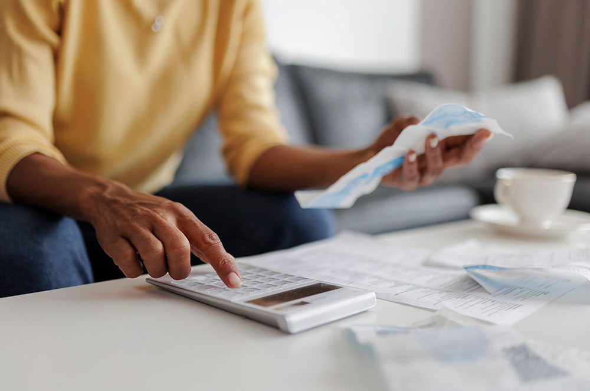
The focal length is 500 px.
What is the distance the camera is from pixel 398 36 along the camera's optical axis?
2.89 metres

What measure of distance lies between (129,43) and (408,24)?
229 cm

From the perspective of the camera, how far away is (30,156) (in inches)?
28.1

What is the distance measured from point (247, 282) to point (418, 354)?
212 mm

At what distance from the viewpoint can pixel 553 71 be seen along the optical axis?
3043mm

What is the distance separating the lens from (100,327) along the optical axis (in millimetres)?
413

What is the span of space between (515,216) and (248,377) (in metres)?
0.77

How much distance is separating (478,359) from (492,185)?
157 centimetres

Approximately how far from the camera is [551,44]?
10.0ft

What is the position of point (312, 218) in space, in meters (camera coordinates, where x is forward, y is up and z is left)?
(0.86, -0.04, -0.03)

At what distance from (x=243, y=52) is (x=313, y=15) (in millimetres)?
1489

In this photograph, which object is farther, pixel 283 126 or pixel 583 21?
pixel 583 21

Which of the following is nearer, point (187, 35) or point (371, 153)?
point (371, 153)

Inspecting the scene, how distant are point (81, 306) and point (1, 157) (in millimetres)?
362

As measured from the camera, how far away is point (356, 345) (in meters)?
0.37

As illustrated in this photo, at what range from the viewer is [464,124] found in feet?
1.99

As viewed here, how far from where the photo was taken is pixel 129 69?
37.2 inches

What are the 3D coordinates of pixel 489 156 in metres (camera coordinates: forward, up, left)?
(1.97, 0.15, -0.76)

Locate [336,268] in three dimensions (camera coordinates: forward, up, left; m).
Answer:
(0.59, -0.09, -0.05)

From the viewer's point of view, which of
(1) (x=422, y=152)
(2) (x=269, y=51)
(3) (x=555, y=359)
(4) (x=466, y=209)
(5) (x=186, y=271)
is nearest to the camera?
(3) (x=555, y=359)

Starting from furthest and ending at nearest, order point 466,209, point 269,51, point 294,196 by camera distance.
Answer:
point 269,51
point 466,209
point 294,196

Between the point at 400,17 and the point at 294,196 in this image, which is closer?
the point at 294,196

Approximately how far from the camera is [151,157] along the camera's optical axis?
1.03 metres
